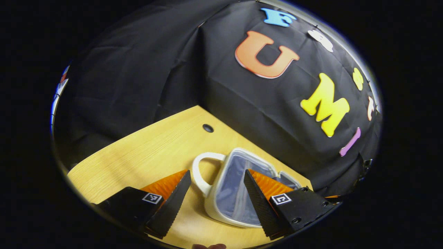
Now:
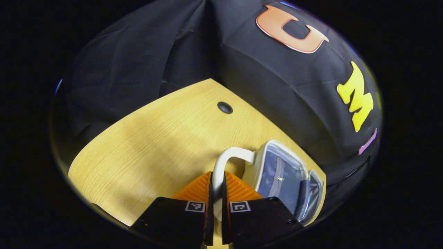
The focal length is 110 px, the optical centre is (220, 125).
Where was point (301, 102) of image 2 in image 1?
[269, 120]
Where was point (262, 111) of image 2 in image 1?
[237, 130]
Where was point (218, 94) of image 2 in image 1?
[203, 118]
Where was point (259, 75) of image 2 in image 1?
[234, 102]
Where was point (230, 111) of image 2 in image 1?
[212, 131]
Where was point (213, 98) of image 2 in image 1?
[199, 121]
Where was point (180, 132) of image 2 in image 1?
[179, 142]
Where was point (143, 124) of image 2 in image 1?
[155, 136]
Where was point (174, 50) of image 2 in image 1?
[169, 79]
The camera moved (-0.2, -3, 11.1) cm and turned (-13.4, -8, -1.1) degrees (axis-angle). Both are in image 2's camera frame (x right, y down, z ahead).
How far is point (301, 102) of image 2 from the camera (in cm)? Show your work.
Same point in image 1: (269, 120)
Lens distortion: too large to triangulate
Depth ≈ 32.8 cm
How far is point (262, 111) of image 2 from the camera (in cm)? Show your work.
Same point in image 1: (237, 130)
Lens distortion: small
Without the rotation = (237, 130) rotated by (13.4, 8, 1.1) degrees = (254, 104)
Shift in x = 254 − 262 = -8 px, too small to triangulate
Depth ≈ 41.1 cm
